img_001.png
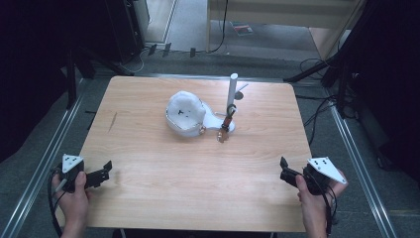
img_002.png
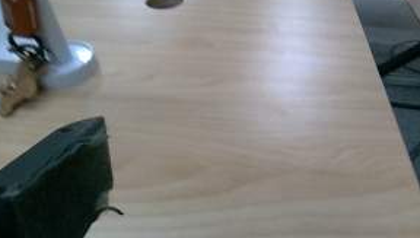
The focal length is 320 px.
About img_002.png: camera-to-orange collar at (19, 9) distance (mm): 250
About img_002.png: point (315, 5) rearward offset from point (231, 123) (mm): 148
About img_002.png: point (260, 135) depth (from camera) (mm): 245
